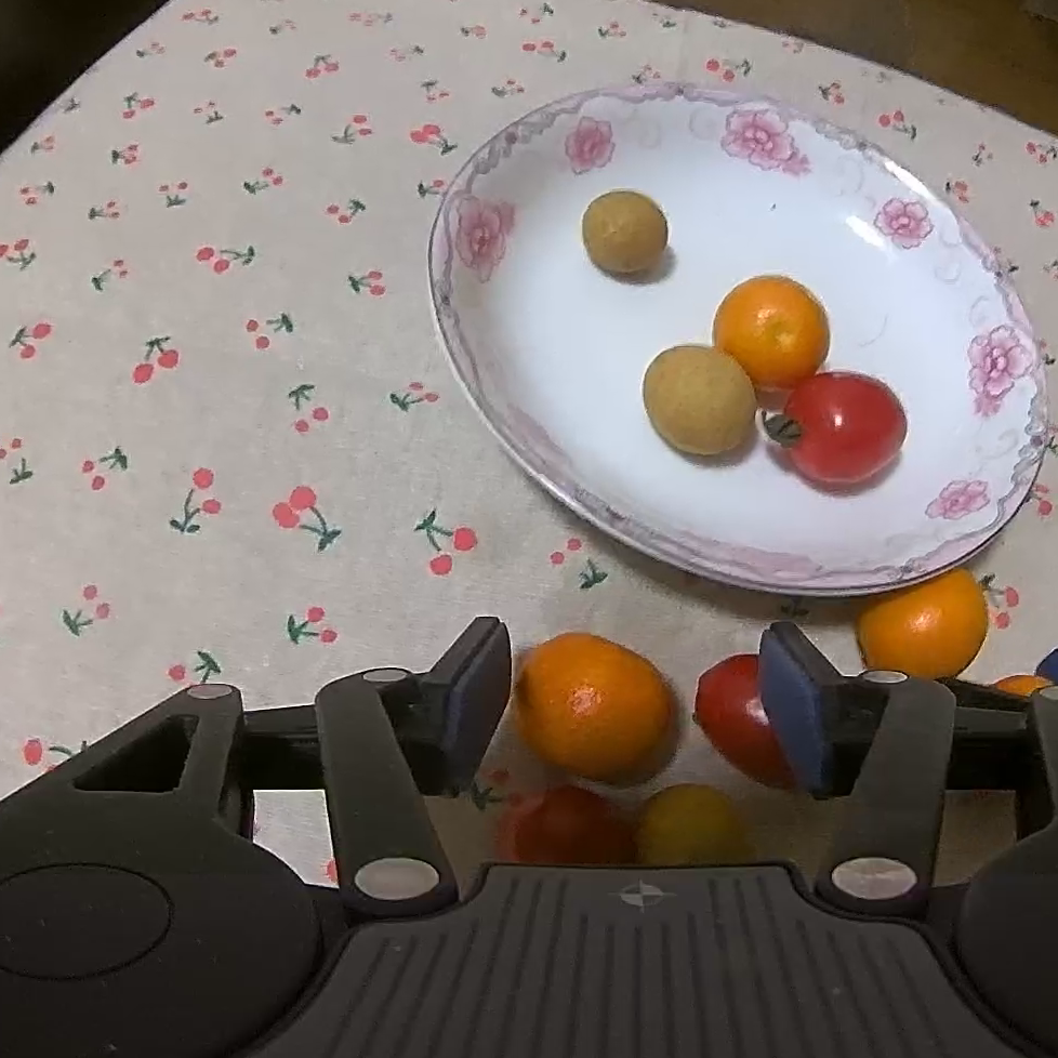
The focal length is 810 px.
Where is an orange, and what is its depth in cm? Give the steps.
Pixel: (771, 320)
Edges: (732, 290), (816, 370)
Span in the image = √((816 − 732)² + (370 − 290)²) = 116 px
Actual span ≈ 3.1 cm
Distance = focal length × actual span ÷ span in the image = 810 × 3.1 ÷ 116 = 21.6 cm
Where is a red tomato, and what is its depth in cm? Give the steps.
Pixel: (837, 428)
Edges: (802, 383), (880, 469)
Span in the image = √((880 − 802)² + (469 − 383)²) = 116 px
Actual span ≈ 3.2 cm
Distance = focal length × actual span ÷ span in the image = 810 × 3.2 ÷ 116 = 22.3 cm
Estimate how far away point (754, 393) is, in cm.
21.3
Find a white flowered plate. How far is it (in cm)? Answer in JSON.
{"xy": [759, 189], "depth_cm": 27.6}
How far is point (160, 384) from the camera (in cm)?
19.9
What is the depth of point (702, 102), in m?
0.27
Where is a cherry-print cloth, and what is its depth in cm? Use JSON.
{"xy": [153, 433], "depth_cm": 19.2}
